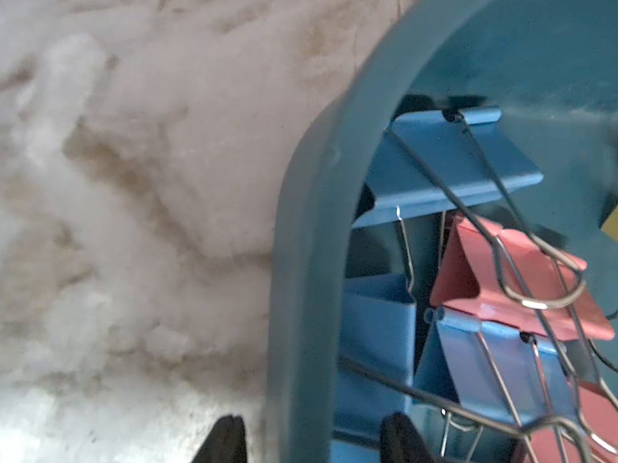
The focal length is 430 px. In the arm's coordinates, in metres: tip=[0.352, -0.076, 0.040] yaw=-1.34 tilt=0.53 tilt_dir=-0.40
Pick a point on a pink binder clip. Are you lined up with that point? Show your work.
Pink binder clip: pixel (466, 289)
Spot straight below the gripper: (283, 372)
Error right in the image ≈ 0.046 m
Error up in the image ≈ 0.023 m
Image right, in the arm's axes = (cos(yaw), sin(yaw)) = (cos(-1.34), sin(-1.34)) = (0.229, -0.973)
Image up, in the arm's axes = (-sin(yaw), cos(yaw)) = (0.973, 0.229)
Move = error right × image right + error up × image up = 0.046 × (0.229, -0.973) + 0.023 × (0.973, 0.229) = (0.033, -0.039) m
New position = tip + move = (0.352, -0.076) + (0.033, -0.039) = (0.385, -0.115) m
Length of the move = √(0.033² + (-0.039)²) = 0.051 m
Lined up (within 0.02 m)? 0.051 ≥ 0.02, so no
